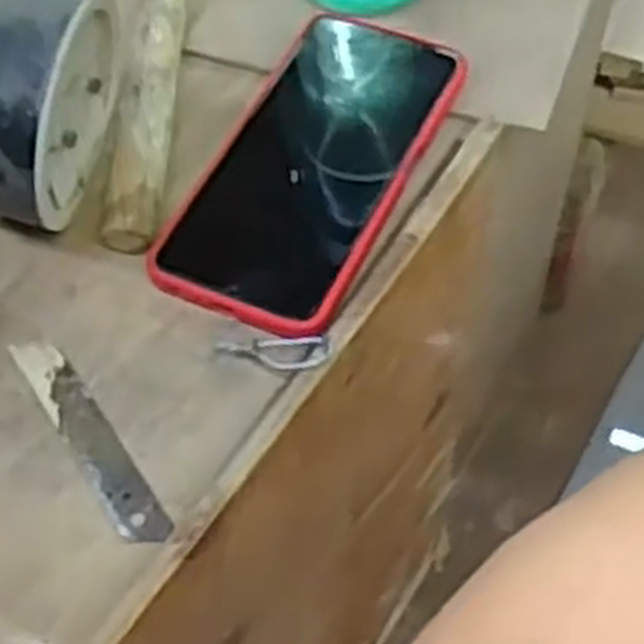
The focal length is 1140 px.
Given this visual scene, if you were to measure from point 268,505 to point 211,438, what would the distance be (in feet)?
0.115

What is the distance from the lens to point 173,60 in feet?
1.718

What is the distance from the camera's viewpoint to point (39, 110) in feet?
1.368

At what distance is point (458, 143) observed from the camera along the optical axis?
1.649 ft

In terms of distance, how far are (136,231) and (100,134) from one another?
56 millimetres

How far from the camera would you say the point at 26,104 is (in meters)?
0.414

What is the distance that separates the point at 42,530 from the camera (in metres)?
0.396

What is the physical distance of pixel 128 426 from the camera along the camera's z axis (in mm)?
420

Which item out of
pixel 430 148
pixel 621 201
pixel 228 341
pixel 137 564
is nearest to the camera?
pixel 137 564

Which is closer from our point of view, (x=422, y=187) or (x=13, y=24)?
(x=13, y=24)

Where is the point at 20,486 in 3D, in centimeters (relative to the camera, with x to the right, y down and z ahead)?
(-10.8, 5.9, 40.6)

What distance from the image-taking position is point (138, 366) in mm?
438

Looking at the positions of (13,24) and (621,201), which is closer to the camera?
(13,24)

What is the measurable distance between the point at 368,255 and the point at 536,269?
358 mm

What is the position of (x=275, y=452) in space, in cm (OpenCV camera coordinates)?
(-1.7, 4.8, 41.5)

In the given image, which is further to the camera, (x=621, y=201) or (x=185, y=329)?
(x=621, y=201)

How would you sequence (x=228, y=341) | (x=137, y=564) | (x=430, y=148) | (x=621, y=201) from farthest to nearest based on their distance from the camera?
(x=621, y=201) → (x=430, y=148) → (x=228, y=341) → (x=137, y=564)

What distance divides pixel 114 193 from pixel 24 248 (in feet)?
0.140

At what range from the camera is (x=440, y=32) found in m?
0.555

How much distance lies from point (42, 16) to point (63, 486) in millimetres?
169

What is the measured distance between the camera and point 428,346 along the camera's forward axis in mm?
543

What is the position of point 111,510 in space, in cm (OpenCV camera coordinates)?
(-7.5, 6.7, 40.2)

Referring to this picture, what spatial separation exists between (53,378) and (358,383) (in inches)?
4.79
